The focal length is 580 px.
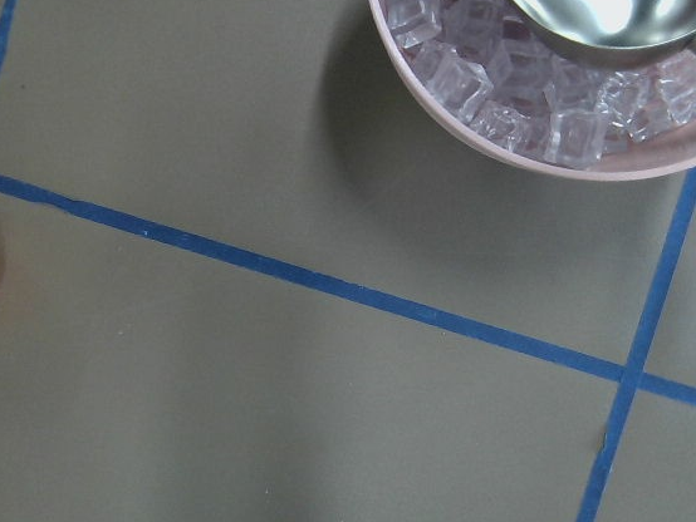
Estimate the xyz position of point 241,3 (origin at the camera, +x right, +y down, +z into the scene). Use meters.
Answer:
(-0.061, -0.148, 0.329)

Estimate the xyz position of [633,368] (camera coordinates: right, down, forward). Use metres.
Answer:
(0.163, 0.061, 0.336)

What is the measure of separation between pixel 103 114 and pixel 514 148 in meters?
0.228

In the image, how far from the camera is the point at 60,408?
0.333 metres

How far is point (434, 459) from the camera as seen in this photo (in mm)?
336

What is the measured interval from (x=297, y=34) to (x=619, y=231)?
21.6 centimetres

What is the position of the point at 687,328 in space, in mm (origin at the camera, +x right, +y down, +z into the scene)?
(194, 38, 335)

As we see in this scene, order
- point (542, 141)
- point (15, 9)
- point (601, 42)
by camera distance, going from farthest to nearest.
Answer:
point (15, 9) → point (542, 141) → point (601, 42)

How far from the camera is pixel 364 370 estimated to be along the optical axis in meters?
0.334

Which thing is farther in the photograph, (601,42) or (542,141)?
(542,141)

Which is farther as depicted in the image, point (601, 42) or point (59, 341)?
point (59, 341)

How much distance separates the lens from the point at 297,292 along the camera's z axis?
33.3 centimetres

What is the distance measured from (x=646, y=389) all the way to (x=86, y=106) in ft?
1.181

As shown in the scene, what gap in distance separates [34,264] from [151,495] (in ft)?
0.490

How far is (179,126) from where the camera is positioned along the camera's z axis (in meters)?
0.330

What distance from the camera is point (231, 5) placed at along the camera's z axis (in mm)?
329

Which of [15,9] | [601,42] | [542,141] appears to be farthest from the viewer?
[15,9]

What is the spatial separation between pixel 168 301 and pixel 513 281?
0.197 m

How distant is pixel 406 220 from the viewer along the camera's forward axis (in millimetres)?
332

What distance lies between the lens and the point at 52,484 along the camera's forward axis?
0.334 metres

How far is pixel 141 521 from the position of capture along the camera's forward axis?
335mm

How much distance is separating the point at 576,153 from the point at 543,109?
2.6cm
